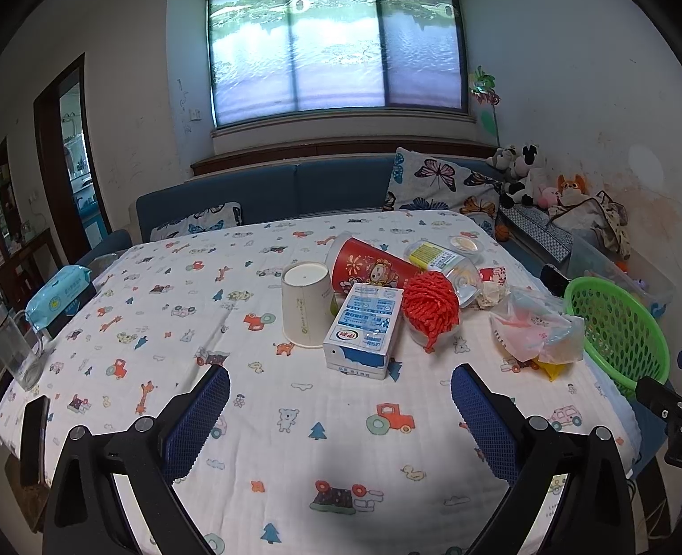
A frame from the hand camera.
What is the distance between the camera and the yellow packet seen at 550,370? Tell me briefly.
About 22.8 cm from the camera.
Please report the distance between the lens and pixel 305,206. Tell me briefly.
Roughly 136.4 cm.
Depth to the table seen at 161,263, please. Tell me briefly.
Estimated at 54.1 cm.
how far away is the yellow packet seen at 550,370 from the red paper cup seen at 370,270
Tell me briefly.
They're about 25.3 cm apart.
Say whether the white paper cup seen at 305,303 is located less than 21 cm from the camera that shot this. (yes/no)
no
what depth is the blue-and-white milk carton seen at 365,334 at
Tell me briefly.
Around 26.8 cm.
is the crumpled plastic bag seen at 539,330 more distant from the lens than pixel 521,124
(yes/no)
no
